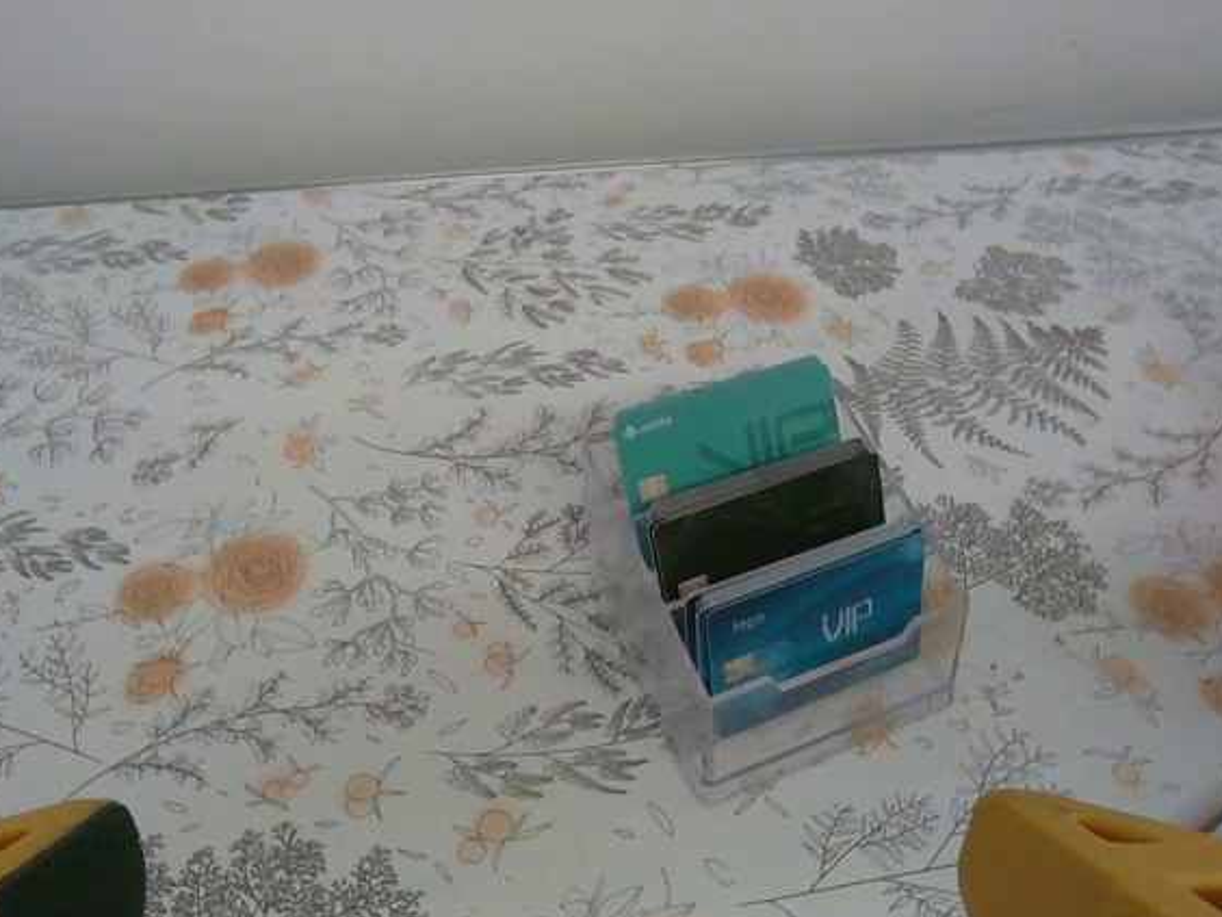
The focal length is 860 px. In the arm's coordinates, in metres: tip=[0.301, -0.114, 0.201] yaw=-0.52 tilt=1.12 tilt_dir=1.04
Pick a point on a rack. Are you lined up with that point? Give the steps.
Rack: pixel (778, 716)
Going straight down, the gripper lands: below the image
Gap right in the image ~ 0.082 m
Gap up in the image ~ 0.100 m
Image right, in the arm's axes = (cos(yaw), sin(yaw)) = (cos(-0.52), sin(-0.52)) = (0.868, -0.497)
Image up, in the arm's axes = (-sin(yaw), cos(yaw)) = (0.497, 0.868)
Move = gap right * image right + gap up * image up = 0.082 * (0.868, -0.497) + 0.100 * (0.497, 0.868) = (0.121, 0.046) m
Goal = tip + move = (0.301, -0.114) + (0.121, 0.046) = (0.422, -0.068) m
Distance to move = sqrt(0.121**2 + 0.046**2) = 0.129 m
Lined up (within 0.02 m)? 0.129 >= 0.02, so no
